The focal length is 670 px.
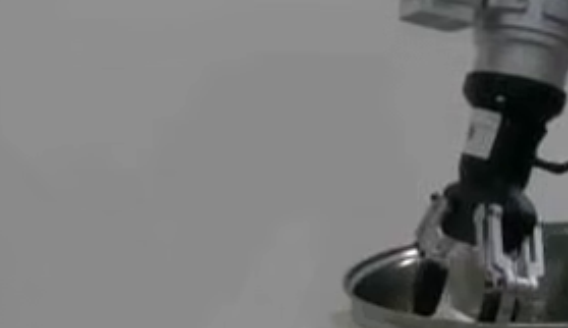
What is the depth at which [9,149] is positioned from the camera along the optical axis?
68.1 cm

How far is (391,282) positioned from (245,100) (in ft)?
0.888

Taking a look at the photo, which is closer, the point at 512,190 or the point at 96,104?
the point at 512,190

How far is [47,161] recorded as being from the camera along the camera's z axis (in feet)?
2.253

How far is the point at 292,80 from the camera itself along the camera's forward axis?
0.714 metres

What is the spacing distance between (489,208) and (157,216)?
0.385m

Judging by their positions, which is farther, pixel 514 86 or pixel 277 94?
pixel 277 94

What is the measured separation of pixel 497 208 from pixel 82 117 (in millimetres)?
435

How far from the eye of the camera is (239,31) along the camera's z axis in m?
0.703

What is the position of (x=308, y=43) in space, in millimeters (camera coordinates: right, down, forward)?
(27, -122, 714)

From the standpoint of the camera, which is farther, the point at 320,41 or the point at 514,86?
the point at 320,41

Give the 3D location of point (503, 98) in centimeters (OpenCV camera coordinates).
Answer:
(14.2, -4.1, 43.0)

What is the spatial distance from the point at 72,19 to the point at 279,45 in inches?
7.99

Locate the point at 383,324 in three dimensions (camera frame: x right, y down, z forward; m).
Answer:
(0.061, 0.098, 0.396)

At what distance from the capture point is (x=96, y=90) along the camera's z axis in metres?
0.688

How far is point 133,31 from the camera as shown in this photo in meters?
0.689

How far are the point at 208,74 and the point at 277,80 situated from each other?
0.071 m

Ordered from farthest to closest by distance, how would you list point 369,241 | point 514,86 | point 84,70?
point 369,241
point 84,70
point 514,86

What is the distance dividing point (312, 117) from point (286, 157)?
51mm

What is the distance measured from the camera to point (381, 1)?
0.722 m

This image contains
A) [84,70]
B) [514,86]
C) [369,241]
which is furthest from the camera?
[369,241]

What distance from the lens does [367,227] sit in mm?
738

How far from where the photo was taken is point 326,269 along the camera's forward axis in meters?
0.735
